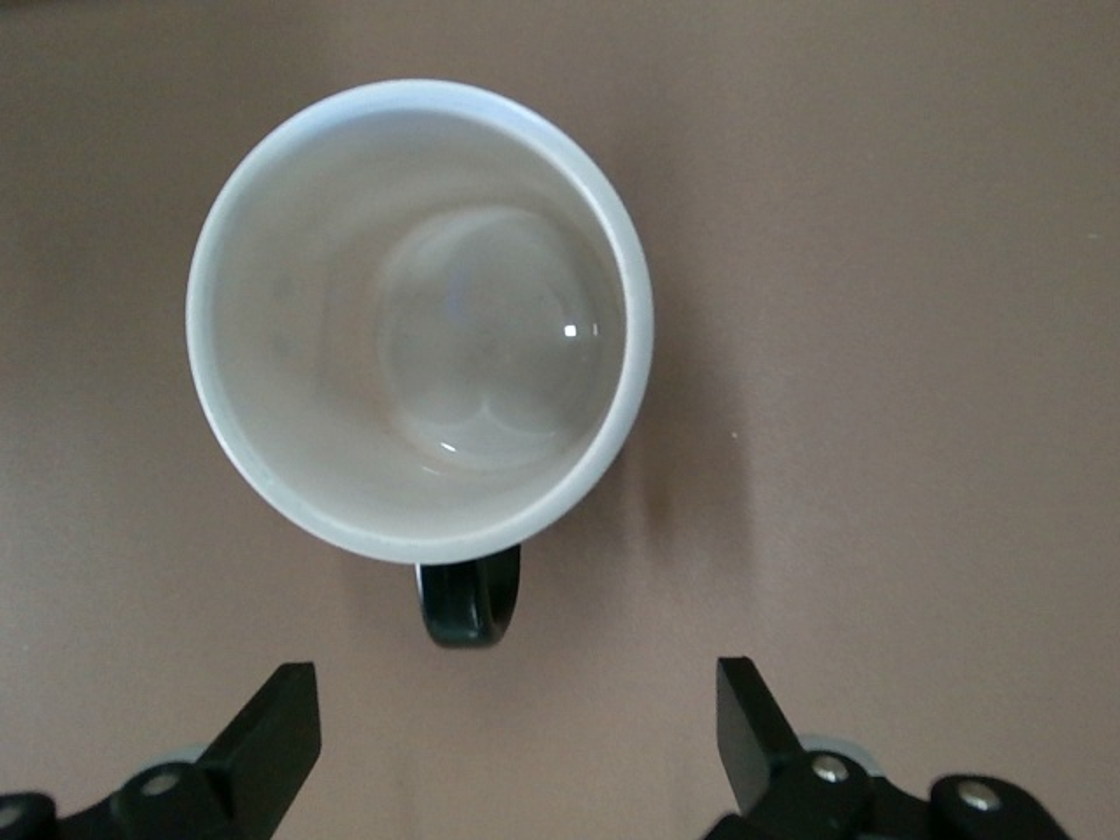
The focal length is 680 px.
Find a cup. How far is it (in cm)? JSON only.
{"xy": [422, 307], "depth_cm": 22.0}
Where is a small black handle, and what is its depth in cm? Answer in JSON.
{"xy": [468, 599], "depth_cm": 15.6}
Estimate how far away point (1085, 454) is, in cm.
20.9
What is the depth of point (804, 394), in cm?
21.4
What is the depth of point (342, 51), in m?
0.216
